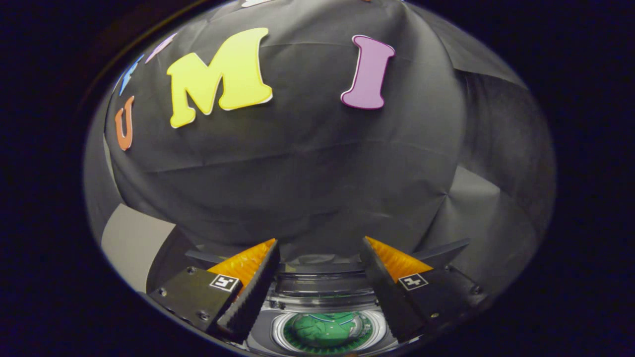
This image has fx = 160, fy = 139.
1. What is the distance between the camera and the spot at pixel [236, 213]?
In camera coordinates, the spot at pixel [236, 213] has a depth of 56.6 cm.
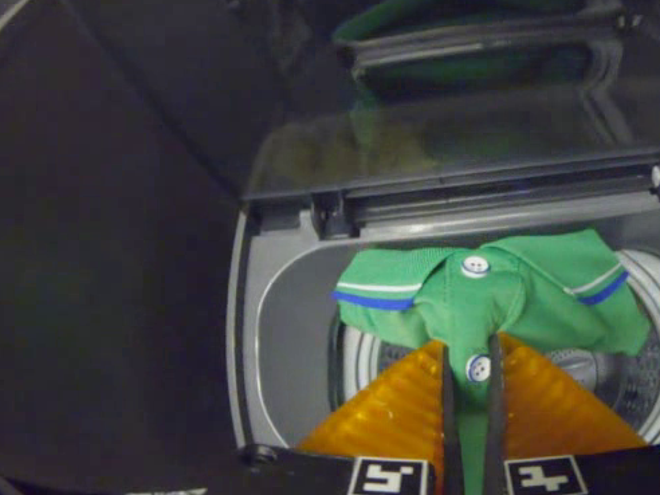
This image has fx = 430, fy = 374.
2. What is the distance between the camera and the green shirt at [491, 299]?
In camera coordinates, the green shirt at [491, 299] has a depth of 15.1 cm.
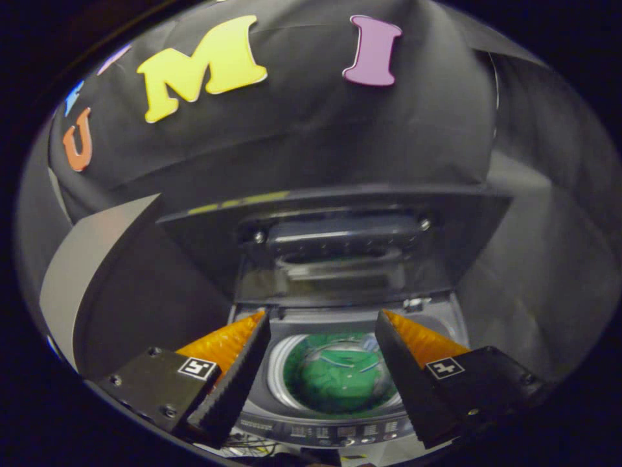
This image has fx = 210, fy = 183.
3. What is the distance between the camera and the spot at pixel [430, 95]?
In camera coordinates, the spot at pixel [430, 95] has a depth of 35.2 cm.
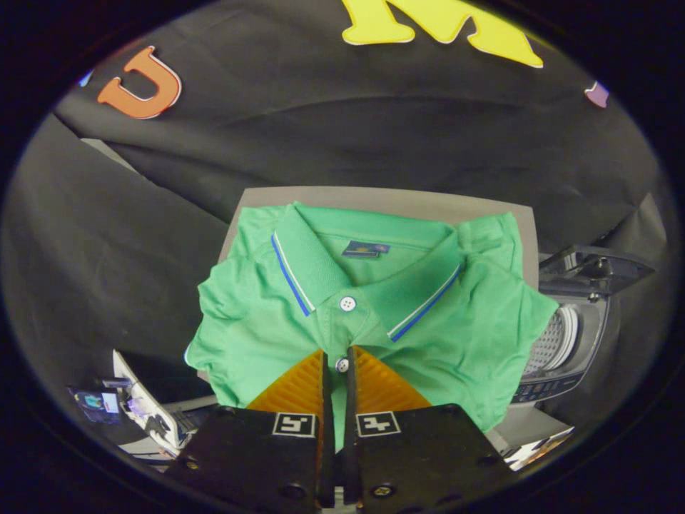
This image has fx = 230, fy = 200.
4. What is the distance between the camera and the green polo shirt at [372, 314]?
In camera coordinates, the green polo shirt at [372, 314] has a depth of 17.3 cm.
